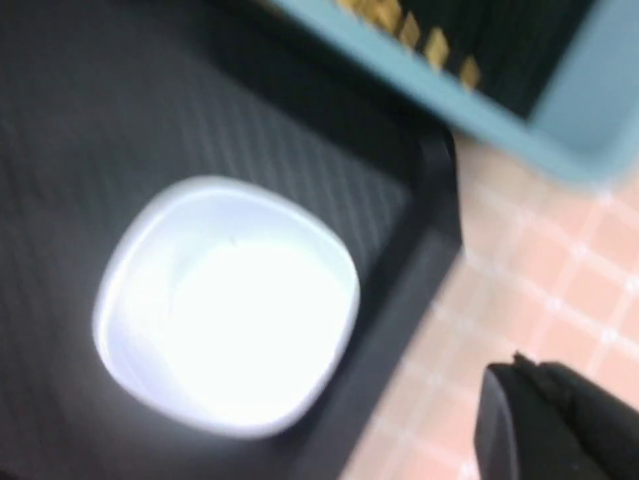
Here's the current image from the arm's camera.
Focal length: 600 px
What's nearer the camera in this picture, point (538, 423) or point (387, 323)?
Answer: Point (538, 423) is closest.
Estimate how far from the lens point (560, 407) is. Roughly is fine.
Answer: The depth is 4 inches.
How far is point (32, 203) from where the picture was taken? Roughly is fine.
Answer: Approximately 13 inches.
